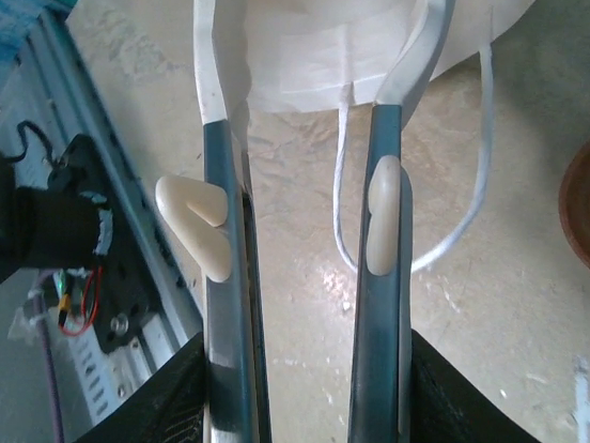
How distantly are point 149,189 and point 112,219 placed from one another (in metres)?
0.04

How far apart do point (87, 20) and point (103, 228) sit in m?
0.24

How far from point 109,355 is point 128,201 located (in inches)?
4.85

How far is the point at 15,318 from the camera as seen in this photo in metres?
0.42

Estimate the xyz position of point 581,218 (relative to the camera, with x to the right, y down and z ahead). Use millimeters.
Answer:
(116, -1, 167)

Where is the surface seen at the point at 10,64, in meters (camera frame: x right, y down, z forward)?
(-0.358, -0.196, 0.518)

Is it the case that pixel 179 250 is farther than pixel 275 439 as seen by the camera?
Yes

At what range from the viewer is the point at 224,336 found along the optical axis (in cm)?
8.2

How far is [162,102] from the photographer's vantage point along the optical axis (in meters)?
0.34

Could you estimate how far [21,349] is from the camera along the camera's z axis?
16.22 inches

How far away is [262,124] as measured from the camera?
275 mm

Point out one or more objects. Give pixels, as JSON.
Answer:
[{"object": "white cord handle", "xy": [484, 157]}]

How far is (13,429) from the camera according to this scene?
401 mm

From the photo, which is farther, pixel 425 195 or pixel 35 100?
pixel 35 100

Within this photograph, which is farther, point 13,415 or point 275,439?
point 13,415

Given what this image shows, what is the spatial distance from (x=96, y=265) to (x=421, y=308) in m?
0.26

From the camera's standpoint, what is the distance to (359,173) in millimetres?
231

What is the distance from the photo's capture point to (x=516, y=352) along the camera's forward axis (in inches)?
7.05
